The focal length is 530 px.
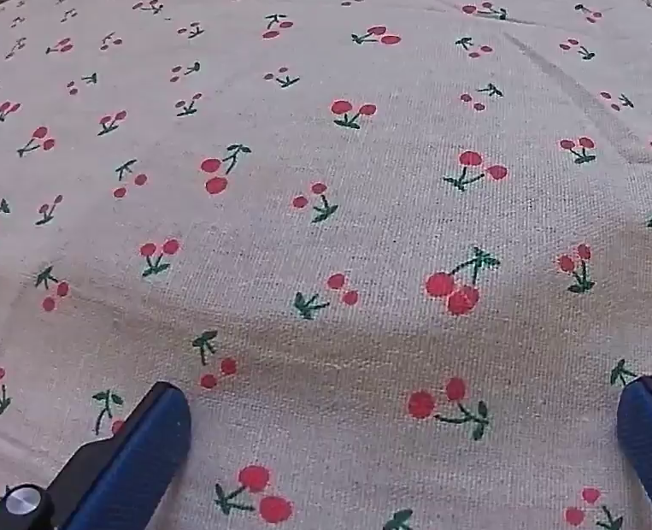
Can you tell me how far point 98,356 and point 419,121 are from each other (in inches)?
5.01

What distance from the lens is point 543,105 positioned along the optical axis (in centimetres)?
17.0

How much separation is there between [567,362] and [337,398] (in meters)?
0.058

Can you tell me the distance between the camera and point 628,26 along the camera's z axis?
19.9cm

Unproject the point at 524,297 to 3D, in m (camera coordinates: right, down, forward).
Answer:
(0.051, 0.009, 0.127)

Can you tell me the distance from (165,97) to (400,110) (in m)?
0.098

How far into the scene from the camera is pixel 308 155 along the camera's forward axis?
0.552 feet

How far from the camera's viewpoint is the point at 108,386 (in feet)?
0.445

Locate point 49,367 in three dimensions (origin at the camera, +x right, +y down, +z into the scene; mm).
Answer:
(-85, 31, 142)

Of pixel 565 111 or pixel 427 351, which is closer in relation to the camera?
pixel 427 351

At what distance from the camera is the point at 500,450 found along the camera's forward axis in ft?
0.366

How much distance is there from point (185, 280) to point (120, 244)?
0.030m

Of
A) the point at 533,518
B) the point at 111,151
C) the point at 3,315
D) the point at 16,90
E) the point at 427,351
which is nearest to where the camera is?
the point at 533,518

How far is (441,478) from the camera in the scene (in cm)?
11.1

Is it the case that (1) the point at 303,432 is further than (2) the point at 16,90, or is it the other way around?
(2) the point at 16,90

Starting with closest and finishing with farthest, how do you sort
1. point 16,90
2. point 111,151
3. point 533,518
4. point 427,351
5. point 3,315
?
point 533,518 < point 427,351 < point 3,315 < point 111,151 < point 16,90

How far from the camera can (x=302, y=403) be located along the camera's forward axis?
0.411 ft

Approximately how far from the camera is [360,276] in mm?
138

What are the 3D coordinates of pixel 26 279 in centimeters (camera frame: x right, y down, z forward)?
(-10.3, 0.6, 15.7)

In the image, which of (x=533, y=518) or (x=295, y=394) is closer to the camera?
(x=533, y=518)

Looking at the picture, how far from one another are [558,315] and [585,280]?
0.044 ft

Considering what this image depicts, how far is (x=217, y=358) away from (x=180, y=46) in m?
0.161

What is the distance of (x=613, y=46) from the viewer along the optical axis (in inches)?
7.50
